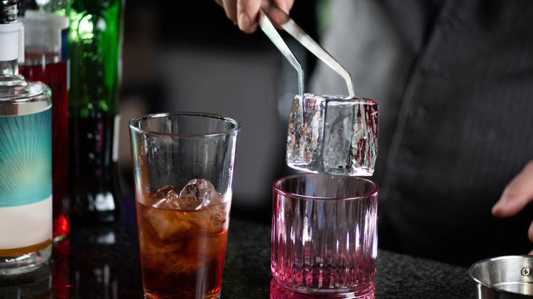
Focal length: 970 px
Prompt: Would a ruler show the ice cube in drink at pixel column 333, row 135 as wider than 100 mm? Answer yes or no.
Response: No.

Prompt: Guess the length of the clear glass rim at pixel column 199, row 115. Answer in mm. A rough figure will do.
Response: 86 mm.

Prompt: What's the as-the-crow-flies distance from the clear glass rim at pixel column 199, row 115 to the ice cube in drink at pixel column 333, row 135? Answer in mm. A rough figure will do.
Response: 111 mm.

